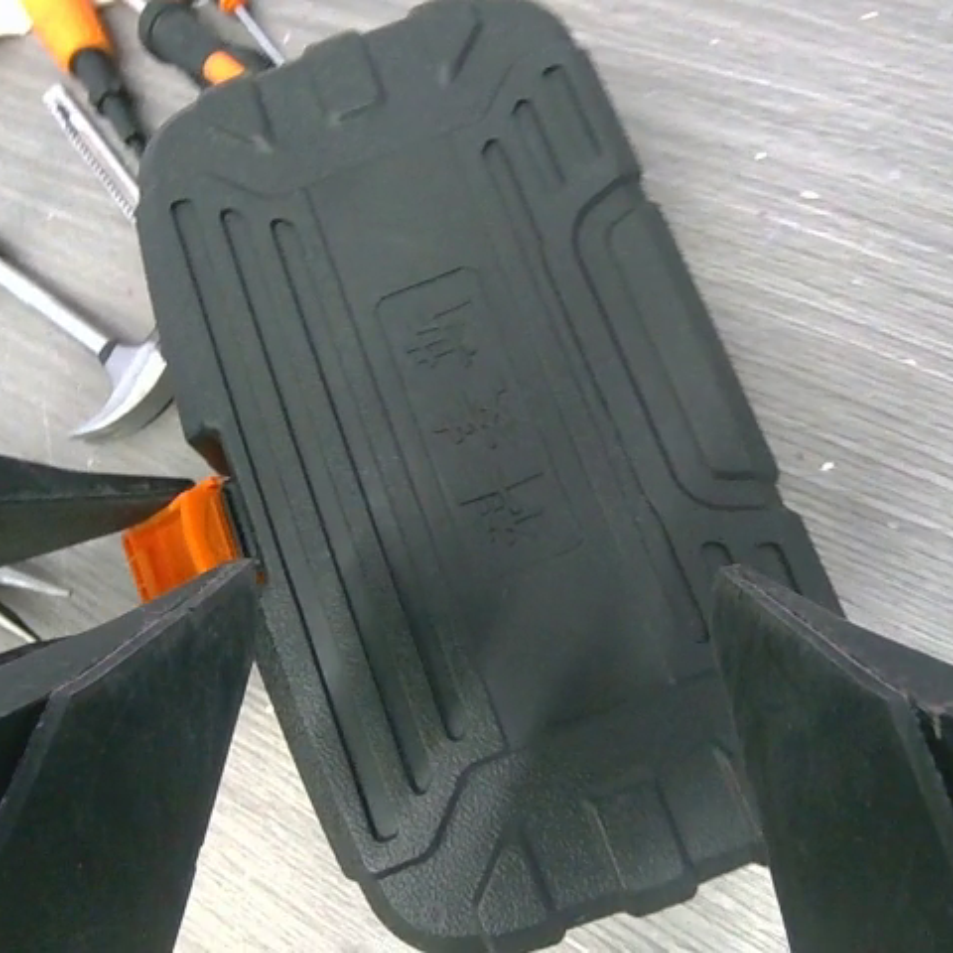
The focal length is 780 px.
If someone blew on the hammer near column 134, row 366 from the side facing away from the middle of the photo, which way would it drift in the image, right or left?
right
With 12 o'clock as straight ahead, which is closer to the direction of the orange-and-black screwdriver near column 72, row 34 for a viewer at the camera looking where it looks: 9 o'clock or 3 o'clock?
9 o'clock
